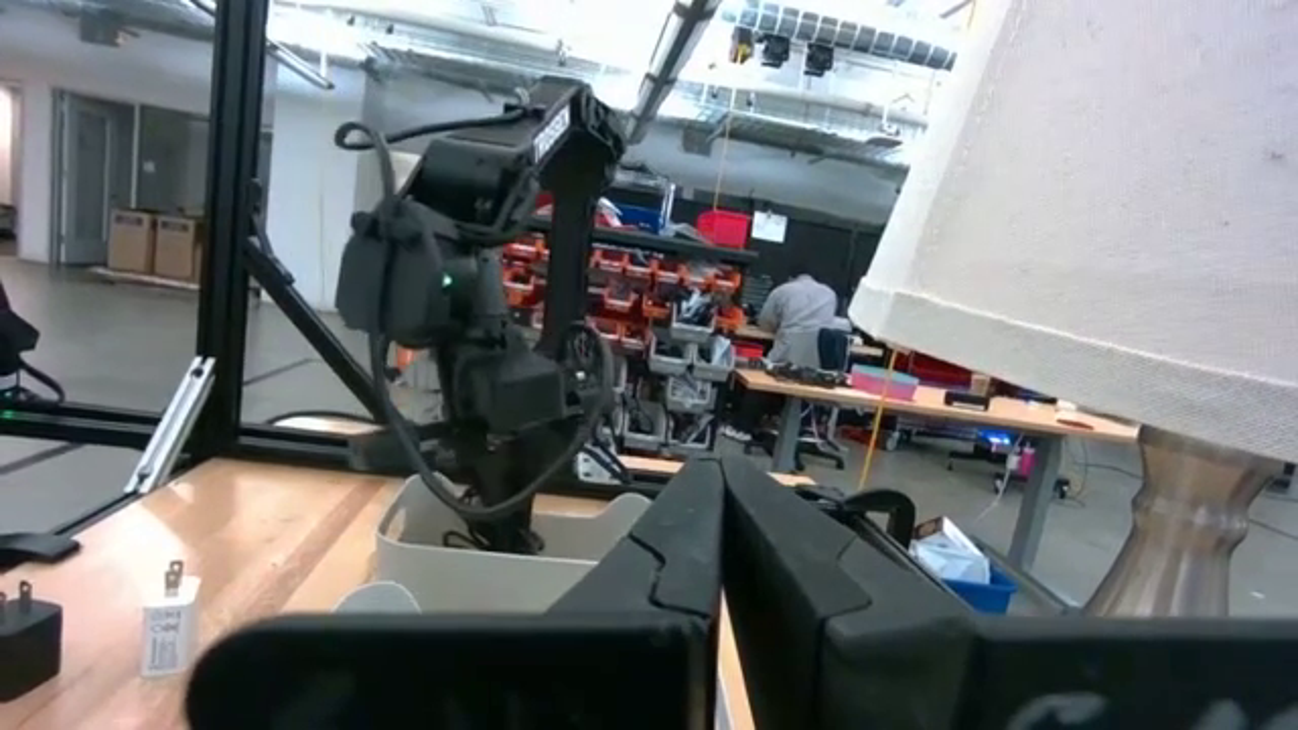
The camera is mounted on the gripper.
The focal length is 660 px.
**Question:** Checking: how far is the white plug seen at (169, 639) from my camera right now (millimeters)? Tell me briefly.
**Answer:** The white plug seen at (169, 639) appears at a camera distance of 374 millimeters.

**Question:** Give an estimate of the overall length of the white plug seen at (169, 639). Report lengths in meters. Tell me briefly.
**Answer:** Physically, the white plug seen at (169, 639) is about 0.068 meters in length.

